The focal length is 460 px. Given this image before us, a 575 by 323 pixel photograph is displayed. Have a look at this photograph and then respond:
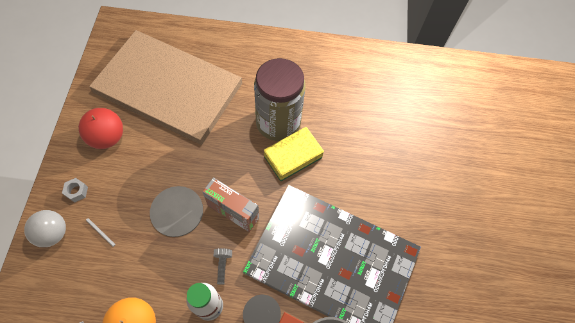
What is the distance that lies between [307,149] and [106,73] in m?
0.39

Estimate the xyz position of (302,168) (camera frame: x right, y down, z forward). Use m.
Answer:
(0.026, 0.013, 0.790)

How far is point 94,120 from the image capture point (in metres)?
0.74

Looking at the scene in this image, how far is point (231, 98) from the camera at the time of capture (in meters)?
0.84

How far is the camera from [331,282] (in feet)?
2.31

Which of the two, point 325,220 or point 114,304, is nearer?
point 114,304

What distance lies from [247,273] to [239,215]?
0.10m

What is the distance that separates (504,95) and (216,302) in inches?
25.62

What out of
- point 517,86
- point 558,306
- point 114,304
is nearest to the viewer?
point 114,304

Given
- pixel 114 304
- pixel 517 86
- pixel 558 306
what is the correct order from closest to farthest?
pixel 114 304, pixel 558 306, pixel 517 86

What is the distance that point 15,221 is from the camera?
1541 mm

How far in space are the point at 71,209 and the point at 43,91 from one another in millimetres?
1213

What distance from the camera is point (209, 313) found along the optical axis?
24.33 inches

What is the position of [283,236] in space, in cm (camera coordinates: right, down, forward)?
(-0.6, 12.0, 73.0)

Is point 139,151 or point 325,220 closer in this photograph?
point 325,220

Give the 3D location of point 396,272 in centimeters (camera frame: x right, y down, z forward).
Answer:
(17.0, 17.3, 71.3)

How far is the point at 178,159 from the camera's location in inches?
31.18

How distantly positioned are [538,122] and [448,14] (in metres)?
0.89

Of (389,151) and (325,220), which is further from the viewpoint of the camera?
(389,151)

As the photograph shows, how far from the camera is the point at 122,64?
84.3cm

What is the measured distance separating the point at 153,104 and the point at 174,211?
20.1 centimetres

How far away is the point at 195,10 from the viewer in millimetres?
1943

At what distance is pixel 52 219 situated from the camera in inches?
27.21
